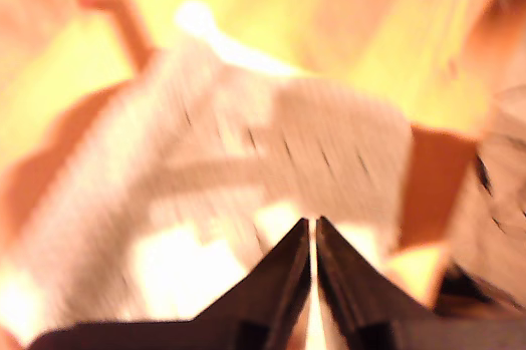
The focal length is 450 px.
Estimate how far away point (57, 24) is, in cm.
26.1
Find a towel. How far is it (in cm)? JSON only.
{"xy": [271, 178], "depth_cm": 24.6}
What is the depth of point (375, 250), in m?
0.24
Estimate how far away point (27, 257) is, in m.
0.21
